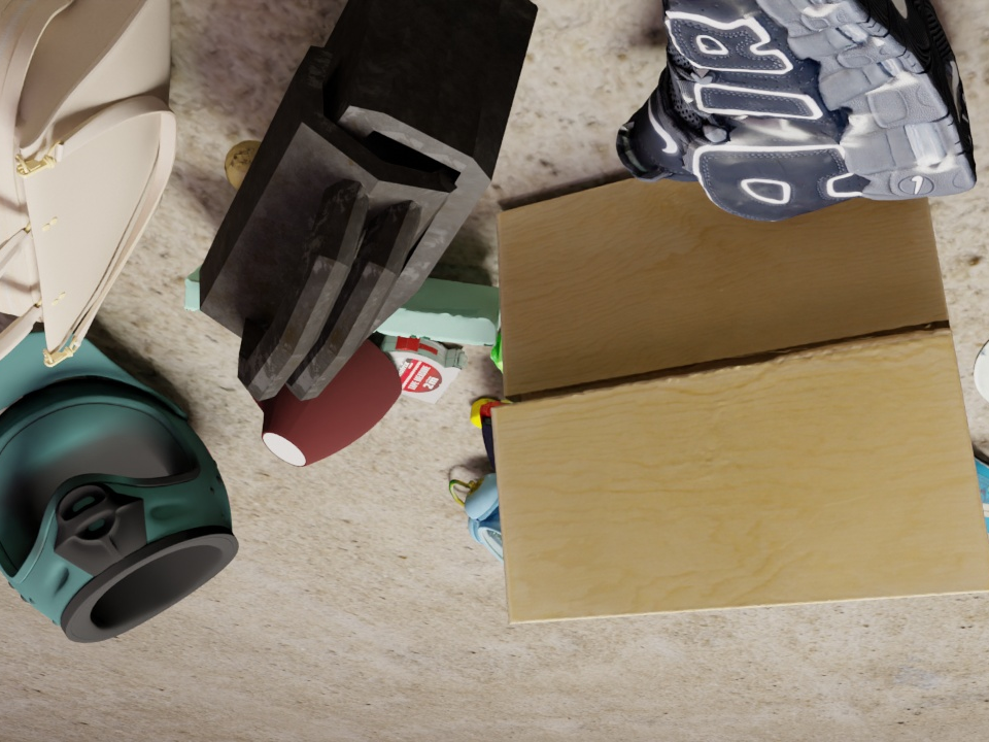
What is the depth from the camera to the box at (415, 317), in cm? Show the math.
Edge pixels: (186, 278), (499, 317)
Physical size across the view ≈ 20.7 cm
Apparent size = sqrt((499 - 186)^2 + (317 - 278)^2) = 315 px
Focal length ≈ 950 px
Distance from the camera = focal length * physical size / apparent size = 950 * 20.7 / 315 = 62.4 cm
